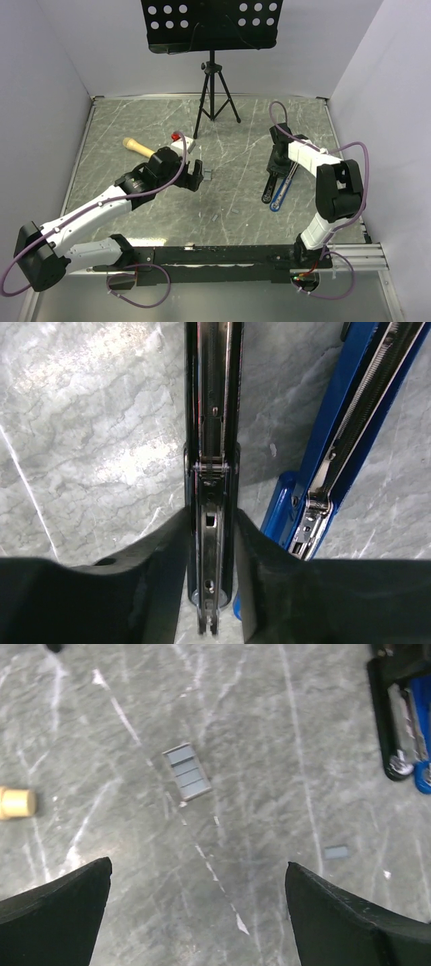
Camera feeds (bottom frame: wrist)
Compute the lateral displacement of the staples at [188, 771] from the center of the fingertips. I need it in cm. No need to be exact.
2 cm to the left, approximately.
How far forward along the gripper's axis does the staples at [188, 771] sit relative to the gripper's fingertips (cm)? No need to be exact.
The staples at [188, 771] is 17 cm ahead.
